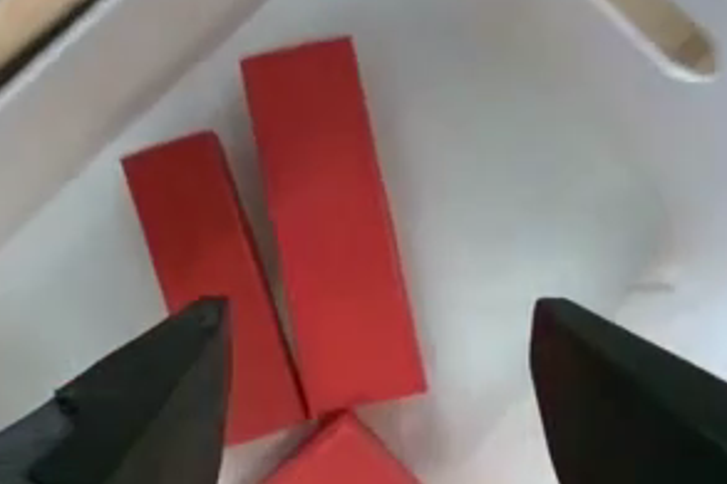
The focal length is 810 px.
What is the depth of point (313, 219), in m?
0.200
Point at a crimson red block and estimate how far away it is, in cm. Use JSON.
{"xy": [177, 174], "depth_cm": 20.2}
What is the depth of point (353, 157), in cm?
20.1
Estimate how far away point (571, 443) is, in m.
0.094
